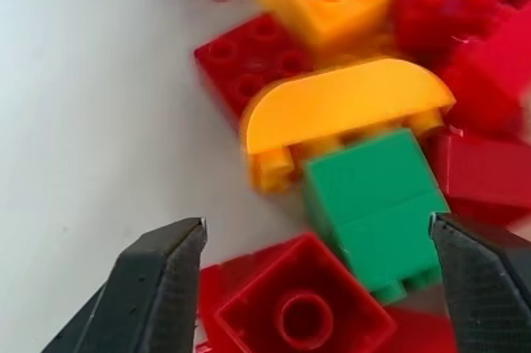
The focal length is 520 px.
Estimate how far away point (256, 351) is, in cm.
11.8
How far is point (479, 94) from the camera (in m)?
0.140
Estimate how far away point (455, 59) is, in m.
0.140
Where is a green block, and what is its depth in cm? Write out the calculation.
Location: (373, 196)
Edges: (348, 148), (413, 286)
Size in pixels = sqrt((413 - 348)^2 + (286 - 148)^2) = 153 px
Actual size: about 3.9 cm
Depth = focal length * actual size / size in pixels = 520 * 3.9 / 153 = 13.3 cm
